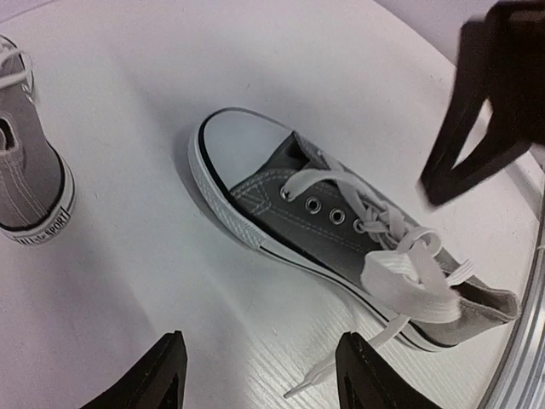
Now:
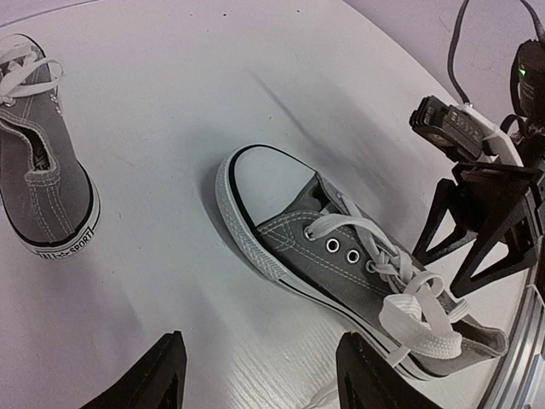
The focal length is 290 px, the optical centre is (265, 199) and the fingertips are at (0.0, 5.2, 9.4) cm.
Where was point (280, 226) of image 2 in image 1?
[254, 187]
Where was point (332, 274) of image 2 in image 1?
[316, 237]
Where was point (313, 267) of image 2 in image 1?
[294, 229]
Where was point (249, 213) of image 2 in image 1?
[221, 177]
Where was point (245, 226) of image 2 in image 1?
[218, 191]
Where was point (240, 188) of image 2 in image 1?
[210, 153]
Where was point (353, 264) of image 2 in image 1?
[339, 225]
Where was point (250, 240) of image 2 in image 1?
[225, 206]
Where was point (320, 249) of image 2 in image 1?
[300, 210]
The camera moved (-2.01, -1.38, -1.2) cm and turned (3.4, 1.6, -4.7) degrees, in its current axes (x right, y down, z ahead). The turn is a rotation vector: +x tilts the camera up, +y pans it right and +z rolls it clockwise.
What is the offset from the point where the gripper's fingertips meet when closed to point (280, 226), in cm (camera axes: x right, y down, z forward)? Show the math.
In image 1: (254, 187)
Lens distortion: small
Corrected for the turn = (254, 187) rotated by (-3.4, -1.6, 4.7) degrees = (246, 203)
Parallax in x = 246 − 280 = -34 px
Pixels from centre = 246 − 265 = -19 px
Depth = (focal length × move right − pixels from centre × move ahead) / parallax = (290 × (-2.01) − (-19) × (-1.2)) / (-34) = (-582.9 − 22.8) / (-34) = -605.7 / (-34) = 17.8 cm
Right of the camera = (x − centre x) × depth / focal length = (280 − 265) × 17.8 / 290 = 0.9 cm
Down from the camera = (y − centre y) × depth / focal length = (226 − 199) × 17.8 / 290 = 1.7 cm
Offset = (right, down, depth) − fingertips = (0.9, 1.7, 17.8) − (0.0, 5.2, 9.4) = (0.9, -3.5, 8.4) cm
Would the fingertips close on that exact spot? no
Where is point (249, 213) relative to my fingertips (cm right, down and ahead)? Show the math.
In image 1: (221, 177)
Lens distortion: small
Corrected for the turn = (221, 177) rotated by (-3.4, -1.6, 4.7) degrees = (214, 190)
Parallax in x = 214 − 249 = -35 px
Pixels from centre = 214 − 265 = -51 px
Depth = (focal length × move right − pixels from centre × move ahead) / parallax = (290 × (-2.01) − (-51) × (-1.2)) / (-35) = (-582.9 − 61.2) / (-35) = -644.1 / (-35) = 18.4 cm
Right of the camera = (x − centre x) × depth / focal length = (249 − 265) × 18.4 / 290 = -1.0 cm
Down from the camera = (y − centre y) × depth / focal length = (213 − 199) × 18.4 / 290 = 0.9 cm
Offset = (right, down, depth) − fingertips = (-1.0, 0.9, 18.4) − (0.0, 5.2, 9.4) = (-1.0, -4.3, 9.0) cm
Would the fingertips close on that exact spot? no
